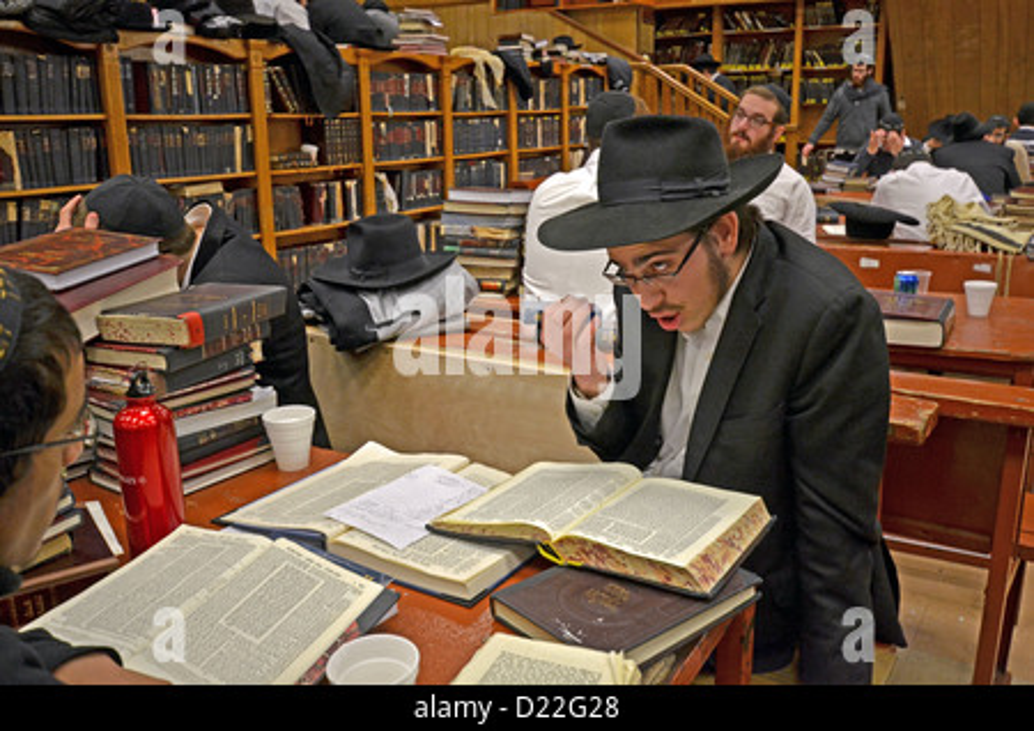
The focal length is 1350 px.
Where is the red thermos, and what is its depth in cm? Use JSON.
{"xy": [148, 465], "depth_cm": 175.9}
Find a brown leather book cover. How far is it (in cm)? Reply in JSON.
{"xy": [614, 610], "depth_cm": 151.5}
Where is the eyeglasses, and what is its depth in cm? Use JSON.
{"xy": [653, 272], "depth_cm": 188.0}
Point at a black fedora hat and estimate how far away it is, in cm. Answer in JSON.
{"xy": [658, 185], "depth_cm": 188.1}
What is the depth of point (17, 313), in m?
1.330
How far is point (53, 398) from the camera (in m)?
1.364
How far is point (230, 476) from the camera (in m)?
2.048
